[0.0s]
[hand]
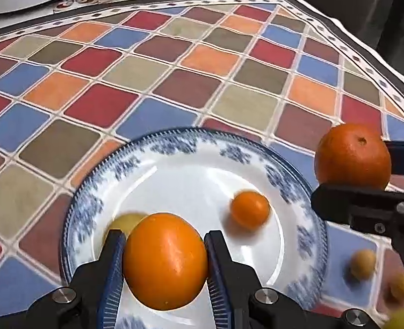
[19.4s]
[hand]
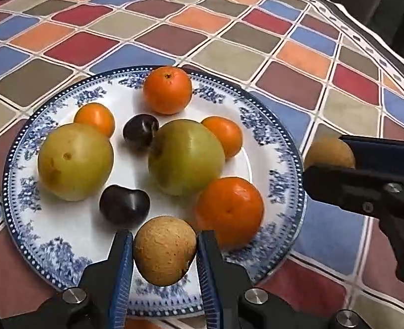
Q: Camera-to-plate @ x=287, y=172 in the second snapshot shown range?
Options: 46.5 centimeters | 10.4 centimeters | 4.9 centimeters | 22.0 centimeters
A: 22.0 centimeters
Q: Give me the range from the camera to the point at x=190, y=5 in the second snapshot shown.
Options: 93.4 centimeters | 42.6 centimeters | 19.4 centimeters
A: 42.6 centimeters
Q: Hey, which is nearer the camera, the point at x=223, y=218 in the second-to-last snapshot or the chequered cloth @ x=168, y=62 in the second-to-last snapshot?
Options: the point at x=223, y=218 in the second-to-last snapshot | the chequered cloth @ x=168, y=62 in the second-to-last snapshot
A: the point at x=223, y=218 in the second-to-last snapshot
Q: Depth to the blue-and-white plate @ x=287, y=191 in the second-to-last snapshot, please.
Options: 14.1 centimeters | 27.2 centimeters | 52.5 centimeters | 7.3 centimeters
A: 27.2 centimeters
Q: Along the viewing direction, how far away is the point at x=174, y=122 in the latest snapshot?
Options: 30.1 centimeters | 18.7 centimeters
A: 18.7 centimeters
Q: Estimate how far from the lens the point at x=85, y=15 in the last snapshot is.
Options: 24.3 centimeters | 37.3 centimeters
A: 37.3 centimeters
